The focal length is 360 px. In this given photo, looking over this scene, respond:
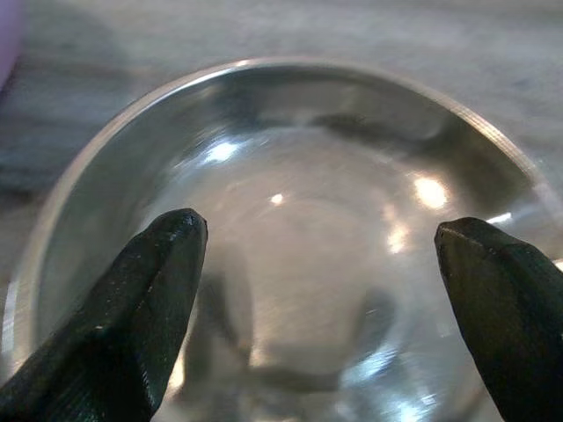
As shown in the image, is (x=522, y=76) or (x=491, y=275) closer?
(x=491, y=275)

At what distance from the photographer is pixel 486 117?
183mm

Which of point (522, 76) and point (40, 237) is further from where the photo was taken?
point (522, 76)

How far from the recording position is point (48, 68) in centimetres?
17.0

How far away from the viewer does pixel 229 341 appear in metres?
0.12

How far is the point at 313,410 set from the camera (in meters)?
0.11

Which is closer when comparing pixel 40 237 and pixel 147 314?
pixel 147 314

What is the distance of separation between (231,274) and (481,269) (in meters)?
0.08

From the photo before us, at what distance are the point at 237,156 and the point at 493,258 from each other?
104 mm

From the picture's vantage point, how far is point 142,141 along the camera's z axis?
127 mm

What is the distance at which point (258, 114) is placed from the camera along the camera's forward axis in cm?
14.9

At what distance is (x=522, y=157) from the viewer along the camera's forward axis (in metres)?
0.15

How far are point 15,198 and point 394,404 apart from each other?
155mm

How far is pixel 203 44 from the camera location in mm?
189

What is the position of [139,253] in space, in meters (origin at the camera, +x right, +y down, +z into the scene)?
(-0.028, 0.010, 0.071)

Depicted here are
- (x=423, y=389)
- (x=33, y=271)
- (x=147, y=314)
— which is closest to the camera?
(x=147, y=314)

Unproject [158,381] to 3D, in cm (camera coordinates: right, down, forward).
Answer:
(-2.4, 3.4, 6.9)

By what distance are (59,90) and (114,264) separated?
0.13 metres

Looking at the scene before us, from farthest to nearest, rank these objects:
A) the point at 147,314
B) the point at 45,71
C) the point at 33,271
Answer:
the point at 45,71 > the point at 33,271 > the point at 147,314

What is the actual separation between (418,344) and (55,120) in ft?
0.57

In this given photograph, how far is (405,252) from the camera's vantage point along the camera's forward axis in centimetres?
14.3

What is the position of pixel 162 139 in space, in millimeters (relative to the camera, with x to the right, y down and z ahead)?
(-44, -24, 132)

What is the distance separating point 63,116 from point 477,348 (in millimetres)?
175
